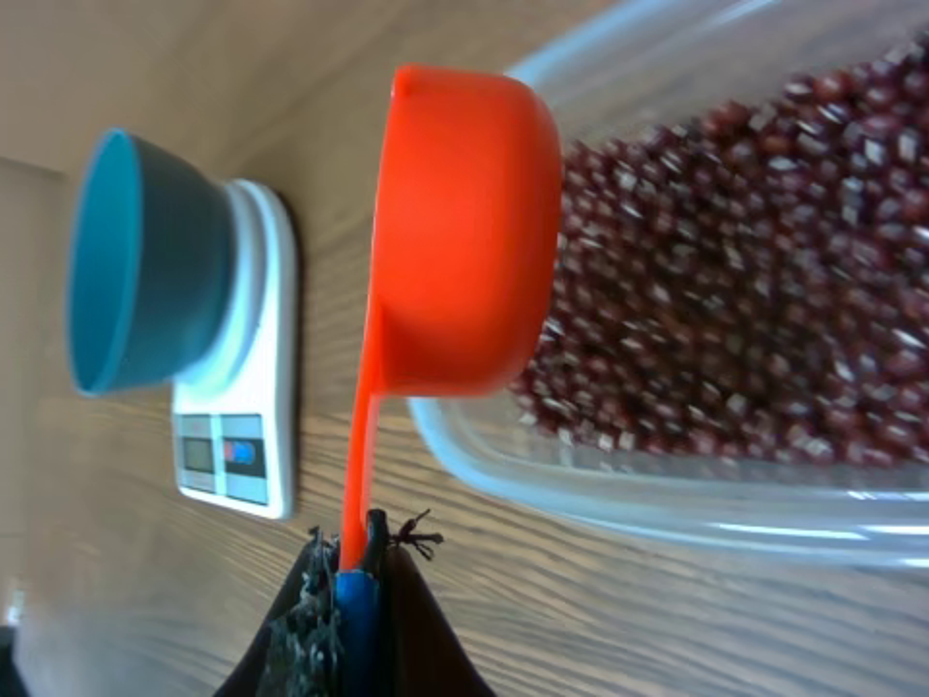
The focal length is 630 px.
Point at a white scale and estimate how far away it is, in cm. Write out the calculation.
Pixel: (235, 436)
Edge pixels: (231, 507), (237, 180)
Apparent size = √((237 − 231)² + (507 − 180)²) = 327 px
Real size ≈ 21.2 cm
Distance = focal length × real size ÷ apparent size = 630 × 21.2 ÷ 327 = 40.8 cm
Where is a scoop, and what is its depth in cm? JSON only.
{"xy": [467, 194], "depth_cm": 9.9}
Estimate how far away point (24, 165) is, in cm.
104.8
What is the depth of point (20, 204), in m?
1.05
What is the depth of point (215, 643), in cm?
44.0
